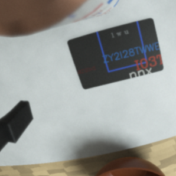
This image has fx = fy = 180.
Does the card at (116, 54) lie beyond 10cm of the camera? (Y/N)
Y

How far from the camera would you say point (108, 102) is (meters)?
The depth is 0.193m.

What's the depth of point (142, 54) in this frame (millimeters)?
Roughly 165mm from the viewpoint.

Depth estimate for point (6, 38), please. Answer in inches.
Estimated at 7.2in.

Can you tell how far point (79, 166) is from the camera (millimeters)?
Looks like 246mm.

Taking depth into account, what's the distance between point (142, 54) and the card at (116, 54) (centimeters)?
Best guess: 2.5cm.

